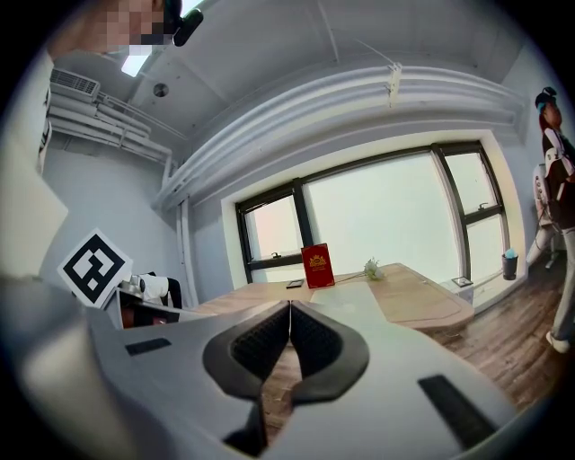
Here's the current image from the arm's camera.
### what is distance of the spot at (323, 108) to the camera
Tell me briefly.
Depth: 32.5 inches.

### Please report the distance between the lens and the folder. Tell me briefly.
It's roughly 18.3 inches from the lens.

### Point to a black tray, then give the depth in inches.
The camera can't see the black tray from here.

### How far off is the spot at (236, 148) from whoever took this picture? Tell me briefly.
Roughly 43.7 inches from the viewpoint.

